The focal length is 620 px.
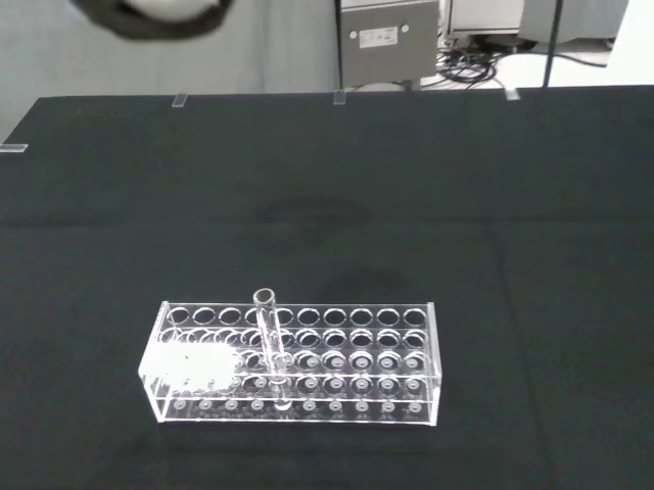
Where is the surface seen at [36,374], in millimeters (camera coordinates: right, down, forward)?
(-285, 125, 612)

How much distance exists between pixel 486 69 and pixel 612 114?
1.73m

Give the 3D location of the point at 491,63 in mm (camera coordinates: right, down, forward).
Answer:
(670, -761, 2616)

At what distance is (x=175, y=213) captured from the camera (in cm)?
79.3

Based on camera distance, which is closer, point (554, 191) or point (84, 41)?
point (554, 191)

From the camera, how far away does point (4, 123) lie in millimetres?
1179

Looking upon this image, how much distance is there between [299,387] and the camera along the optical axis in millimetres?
554

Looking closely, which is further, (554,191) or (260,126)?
(260,126)

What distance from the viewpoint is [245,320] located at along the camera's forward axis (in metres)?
0.57

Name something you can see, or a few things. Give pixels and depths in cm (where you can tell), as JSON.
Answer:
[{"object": "clear rack", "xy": [408, 359]}, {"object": "small white label", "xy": [374, 35], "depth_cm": 202.7}]

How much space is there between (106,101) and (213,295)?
502 mm

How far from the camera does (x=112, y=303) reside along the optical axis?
0.68 m

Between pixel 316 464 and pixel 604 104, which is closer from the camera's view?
pixel 316 464

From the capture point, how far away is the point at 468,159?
2.830ft

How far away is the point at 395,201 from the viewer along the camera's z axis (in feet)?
2.62

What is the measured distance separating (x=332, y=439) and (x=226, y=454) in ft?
0.30

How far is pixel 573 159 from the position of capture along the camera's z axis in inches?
33.55

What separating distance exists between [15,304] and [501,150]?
0.64 metres
